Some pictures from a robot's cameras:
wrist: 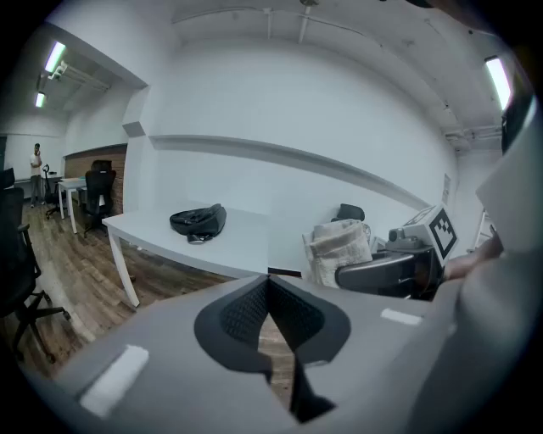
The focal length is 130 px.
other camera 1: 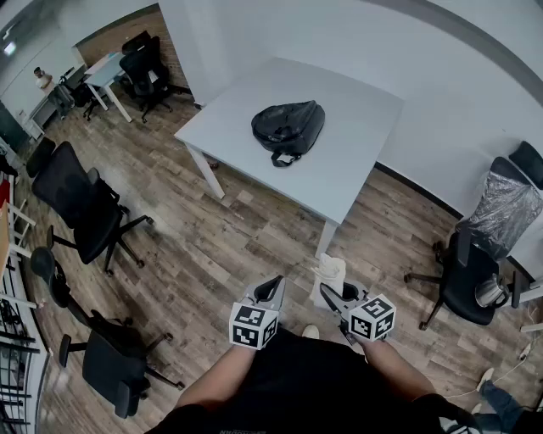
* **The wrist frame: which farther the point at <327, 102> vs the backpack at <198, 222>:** the point at <327, 102>
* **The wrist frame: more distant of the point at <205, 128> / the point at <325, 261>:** the point at <205, 128>
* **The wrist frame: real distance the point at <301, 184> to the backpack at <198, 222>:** 108.7 cm
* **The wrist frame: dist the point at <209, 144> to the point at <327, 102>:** 134.1 cm
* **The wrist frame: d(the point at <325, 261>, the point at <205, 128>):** 150.2 cm
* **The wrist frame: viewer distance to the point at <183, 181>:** 133.1 cm
